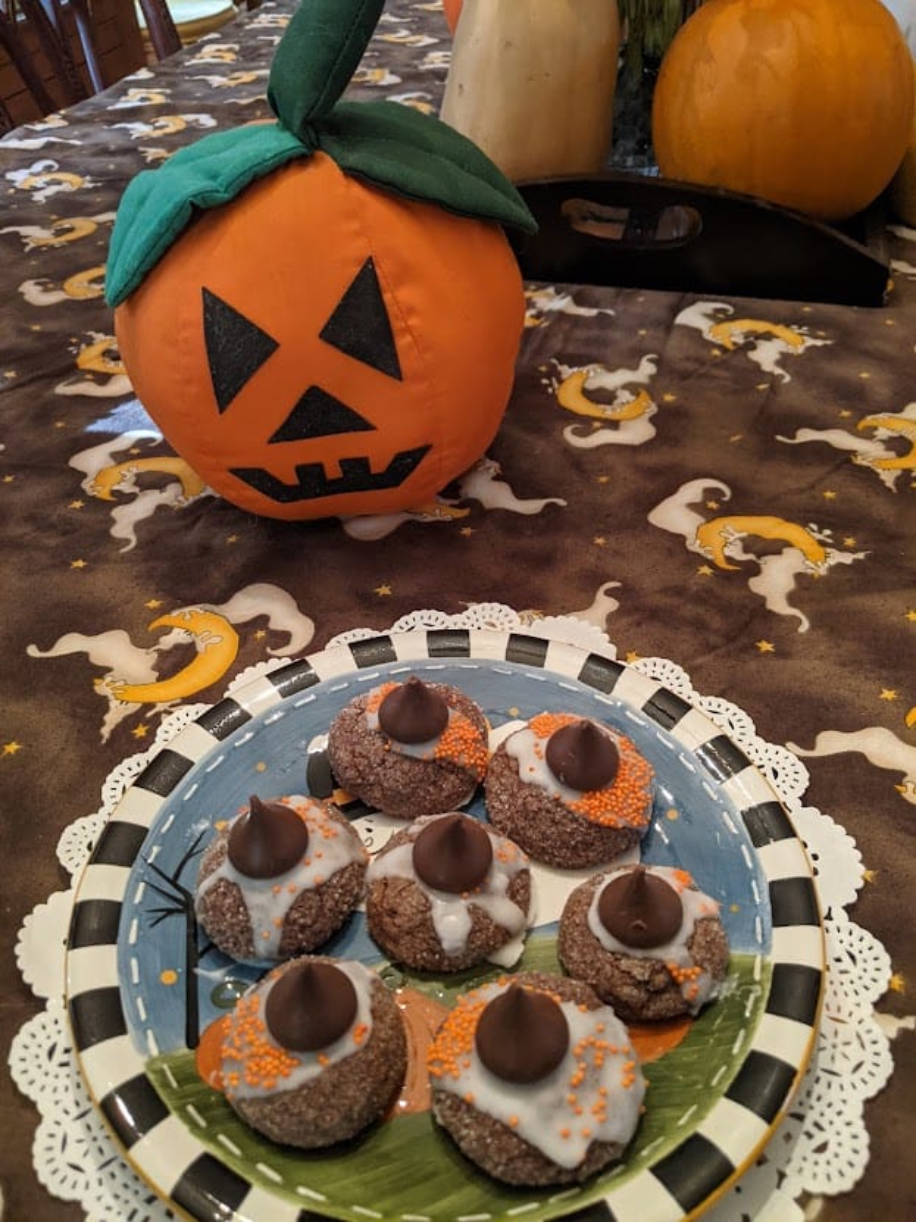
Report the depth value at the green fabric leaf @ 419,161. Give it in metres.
about 0.484 metres
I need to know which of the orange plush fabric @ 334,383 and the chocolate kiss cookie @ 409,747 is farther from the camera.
the orange plush fabric
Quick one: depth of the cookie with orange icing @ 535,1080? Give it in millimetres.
about 344 millimetres
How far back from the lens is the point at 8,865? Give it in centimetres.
about 42.7 centimetres
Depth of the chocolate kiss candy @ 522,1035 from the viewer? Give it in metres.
about 0.343 metres
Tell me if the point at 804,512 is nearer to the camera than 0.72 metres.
yes
